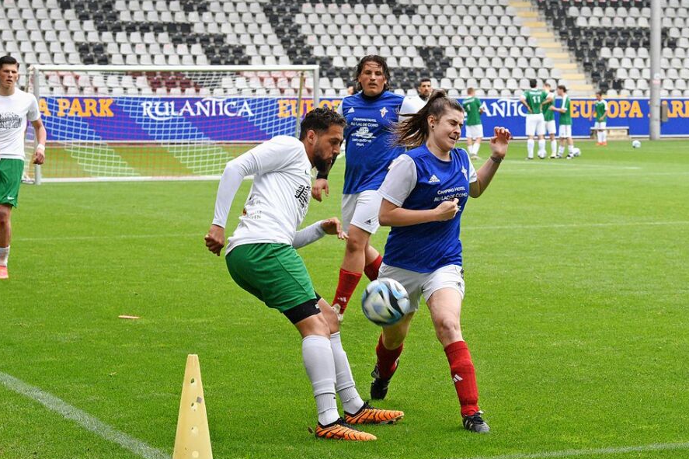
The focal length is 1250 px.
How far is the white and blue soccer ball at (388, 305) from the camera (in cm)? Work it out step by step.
Edge pixels: (361, 302), (410, 302)
True span ≈ 25.0 cm
Apparent span = 410 − 361 = 49 px
Depth = focal length × true span ÷ apparent span = 1250 × 25.0 ÷ 49 = 637.8 cm
